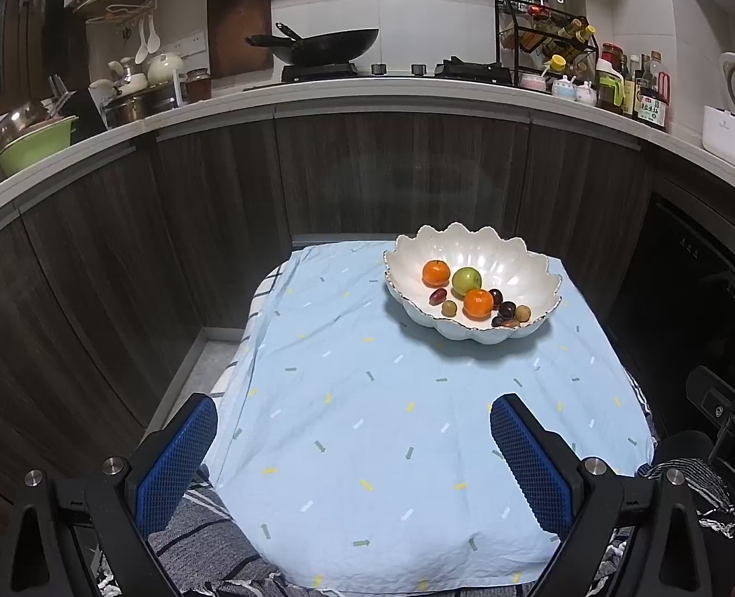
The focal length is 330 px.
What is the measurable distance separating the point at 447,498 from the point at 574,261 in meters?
0.83

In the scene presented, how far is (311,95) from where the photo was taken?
0.62 metres

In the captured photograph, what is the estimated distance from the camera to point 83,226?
0.52m

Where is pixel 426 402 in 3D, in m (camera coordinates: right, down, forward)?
(0.072, 0.124, 0.380)

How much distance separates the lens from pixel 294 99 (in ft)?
2.04

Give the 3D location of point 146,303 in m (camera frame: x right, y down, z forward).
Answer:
(-0.604, 0.011, 0.766)

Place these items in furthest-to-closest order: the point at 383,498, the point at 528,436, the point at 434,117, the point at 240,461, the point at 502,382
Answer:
1. the point at 434,117
2. the point at 502,382
3. the point at 240,461
4. the point at 383,498
5. the point at 528,436

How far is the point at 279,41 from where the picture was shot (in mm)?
628

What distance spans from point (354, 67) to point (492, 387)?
35.43 inches

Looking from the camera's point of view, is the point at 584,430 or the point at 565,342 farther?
the point at 565,342

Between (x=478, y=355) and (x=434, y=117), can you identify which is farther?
(x=434, y=117)

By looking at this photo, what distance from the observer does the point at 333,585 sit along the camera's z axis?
0.704 feet

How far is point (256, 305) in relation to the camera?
541 mm

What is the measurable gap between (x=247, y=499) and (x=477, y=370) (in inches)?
12.62

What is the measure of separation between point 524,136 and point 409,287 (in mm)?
486

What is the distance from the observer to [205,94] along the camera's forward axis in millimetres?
989

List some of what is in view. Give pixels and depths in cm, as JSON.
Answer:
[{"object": "white scalloped ceramic bowl", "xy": [531, 264], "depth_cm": 53.5}, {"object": "green apple", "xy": [467, 280], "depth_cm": 50.9}, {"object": "grey striped fringed cloth", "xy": [206, 545], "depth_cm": 18.5}]

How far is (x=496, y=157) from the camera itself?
695 mm
